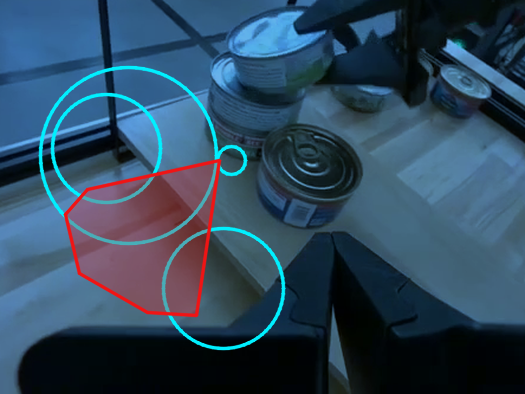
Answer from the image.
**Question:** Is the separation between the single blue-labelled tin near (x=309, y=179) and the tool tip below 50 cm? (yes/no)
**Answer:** yes

